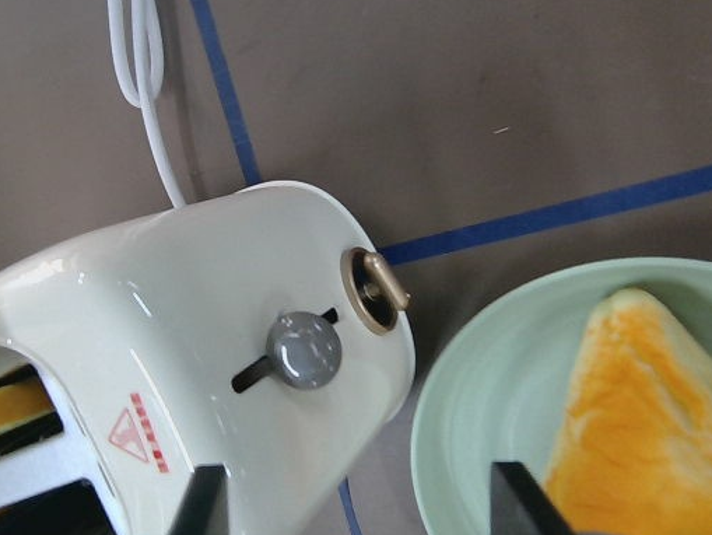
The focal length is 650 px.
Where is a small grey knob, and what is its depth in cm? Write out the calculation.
Pixel: (304, 342)
Edges: (303, 313), (303, 388)
Span in the image = 388 - 313 = 75 px
True span ≈ 2.3 cm
Distance from the camera = focal length × true span / span in the image = 650 × 2.3 / 75 = 19.9 cm
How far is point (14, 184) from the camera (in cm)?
41.1
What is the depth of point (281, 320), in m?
0.20
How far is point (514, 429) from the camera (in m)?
0.30
